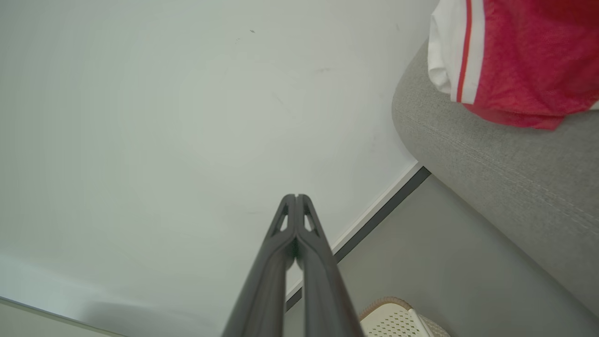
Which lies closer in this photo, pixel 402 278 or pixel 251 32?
pixel 251 32

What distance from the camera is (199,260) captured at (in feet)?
2.541

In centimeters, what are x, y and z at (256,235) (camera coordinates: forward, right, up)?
(73.2, -13.5, -15.5)

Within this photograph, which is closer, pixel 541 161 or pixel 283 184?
pixel 541 161

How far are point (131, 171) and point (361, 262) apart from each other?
72.9 cm

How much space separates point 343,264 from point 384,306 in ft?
1.232

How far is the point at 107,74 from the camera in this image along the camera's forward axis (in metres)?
0.481

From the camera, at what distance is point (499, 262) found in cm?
42.6

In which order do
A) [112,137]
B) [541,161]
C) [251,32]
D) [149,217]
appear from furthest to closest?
[149,217] → [112,137] → [251,32] → [541,161]

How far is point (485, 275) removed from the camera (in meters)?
0.436

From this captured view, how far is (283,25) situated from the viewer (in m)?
0.459

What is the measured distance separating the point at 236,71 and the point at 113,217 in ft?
1.874

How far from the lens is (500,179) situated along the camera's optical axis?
0.204m

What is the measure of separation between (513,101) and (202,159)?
0.597m

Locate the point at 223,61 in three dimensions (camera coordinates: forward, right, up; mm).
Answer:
(486, -161, 271)

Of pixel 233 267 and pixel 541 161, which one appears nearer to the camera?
pixel 541 161

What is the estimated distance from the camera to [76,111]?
1.685ft

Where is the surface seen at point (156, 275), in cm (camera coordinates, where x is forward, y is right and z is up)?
(80.1, -50.8, -31.6)

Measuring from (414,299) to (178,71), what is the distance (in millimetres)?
754

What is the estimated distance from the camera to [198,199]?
65.4cm

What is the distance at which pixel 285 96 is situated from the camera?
0.530 m

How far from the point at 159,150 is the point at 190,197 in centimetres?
15.0

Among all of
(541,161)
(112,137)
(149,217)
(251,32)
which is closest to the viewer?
(541,161)
